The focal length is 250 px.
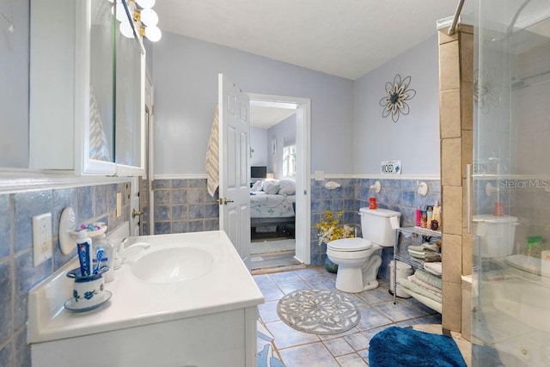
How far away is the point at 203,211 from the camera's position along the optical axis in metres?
2.70

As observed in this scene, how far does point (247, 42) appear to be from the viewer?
2637mm

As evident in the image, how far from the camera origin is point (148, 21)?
1.51 m

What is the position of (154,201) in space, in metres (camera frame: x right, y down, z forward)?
(-1.21, 0.18, 2.55)

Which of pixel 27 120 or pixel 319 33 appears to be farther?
pixel 319 33

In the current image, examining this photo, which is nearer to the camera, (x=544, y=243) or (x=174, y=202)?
(x=544, y=243)

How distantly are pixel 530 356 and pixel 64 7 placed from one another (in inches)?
78.1

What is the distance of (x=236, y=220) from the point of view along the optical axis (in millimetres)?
2510

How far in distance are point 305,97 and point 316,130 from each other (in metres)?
0.42

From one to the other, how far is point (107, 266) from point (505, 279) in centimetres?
166

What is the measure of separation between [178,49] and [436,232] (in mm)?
2953

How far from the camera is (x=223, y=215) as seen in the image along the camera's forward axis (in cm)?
221

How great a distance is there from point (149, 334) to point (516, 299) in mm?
1527

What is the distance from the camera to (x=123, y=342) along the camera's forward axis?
607mm

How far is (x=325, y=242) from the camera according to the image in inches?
125

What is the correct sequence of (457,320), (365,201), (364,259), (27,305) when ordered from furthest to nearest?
1. (365,201)
2. (364,259)
3. (457,320)
4. (27,305)

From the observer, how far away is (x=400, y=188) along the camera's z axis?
2574mm

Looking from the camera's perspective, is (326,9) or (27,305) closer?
(27,305)

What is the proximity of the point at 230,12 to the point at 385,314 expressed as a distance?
9.36 ft

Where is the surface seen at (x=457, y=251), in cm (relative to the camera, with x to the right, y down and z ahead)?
(112, 41, 156)

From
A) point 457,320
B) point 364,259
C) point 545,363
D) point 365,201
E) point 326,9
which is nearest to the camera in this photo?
point 545,363

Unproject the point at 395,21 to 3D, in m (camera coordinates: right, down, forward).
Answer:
(0.99, -1.32, 2.08)

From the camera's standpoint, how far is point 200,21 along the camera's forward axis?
2332 mm
